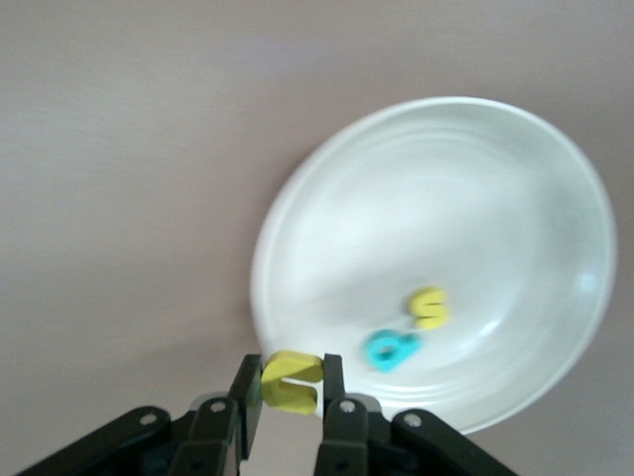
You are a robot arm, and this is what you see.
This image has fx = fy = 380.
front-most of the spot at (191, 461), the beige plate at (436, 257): spot at (191, 461)
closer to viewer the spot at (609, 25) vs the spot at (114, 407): spot at (609, 25)
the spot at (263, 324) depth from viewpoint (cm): 20.6
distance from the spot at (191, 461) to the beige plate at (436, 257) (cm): 17.1
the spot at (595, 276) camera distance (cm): 21.7
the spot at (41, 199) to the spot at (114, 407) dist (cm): 13.3
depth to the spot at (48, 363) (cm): 22.8
